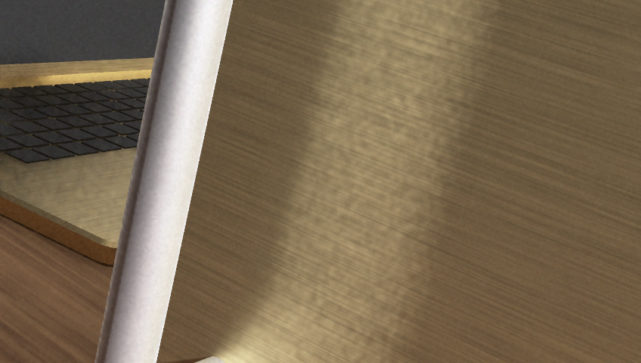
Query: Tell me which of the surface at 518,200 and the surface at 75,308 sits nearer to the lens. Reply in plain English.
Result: Looks like the surface at 518,200.
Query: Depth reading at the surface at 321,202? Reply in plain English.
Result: I'd say 21.4 cm.
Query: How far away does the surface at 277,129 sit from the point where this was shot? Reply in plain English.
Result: Its depth is about 21.7 cm.
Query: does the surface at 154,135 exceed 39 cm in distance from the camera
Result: no
